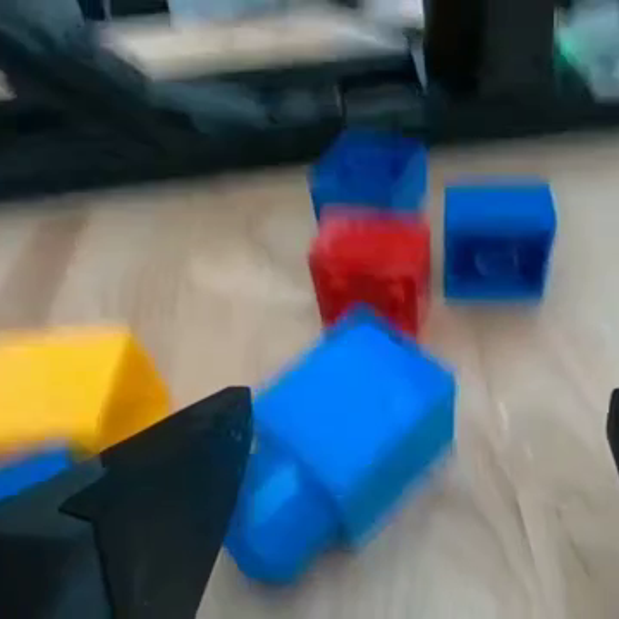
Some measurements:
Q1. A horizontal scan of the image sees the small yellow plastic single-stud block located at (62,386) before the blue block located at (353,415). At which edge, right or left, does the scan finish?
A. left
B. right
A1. B

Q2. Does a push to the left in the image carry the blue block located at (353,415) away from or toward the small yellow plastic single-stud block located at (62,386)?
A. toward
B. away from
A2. A

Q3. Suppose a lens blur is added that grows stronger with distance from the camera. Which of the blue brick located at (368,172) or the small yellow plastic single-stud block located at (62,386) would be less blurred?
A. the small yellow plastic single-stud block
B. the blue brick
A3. A

